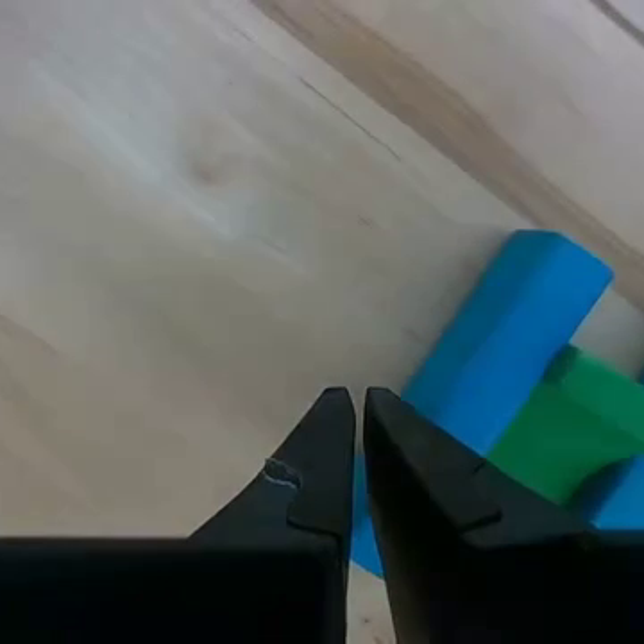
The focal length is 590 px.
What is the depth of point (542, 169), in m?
0.129
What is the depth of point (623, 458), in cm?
12.5
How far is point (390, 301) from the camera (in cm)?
13.4
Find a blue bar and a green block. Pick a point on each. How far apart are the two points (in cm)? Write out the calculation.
Blue bar: at (485, 372), depth ≈ 11.5 cm
Green block: at (584, 424), depth ≈ 12.1 cm
Gap in the image plane ≈ 2.5 cm
Depth gap = 12.1 - 11.5 = 0.6 cm
Distance = sqrt(gap in the image plane^2 + depth gap^2) = sqrt(2.5^2 + 0.6^2) = 2.6 cm
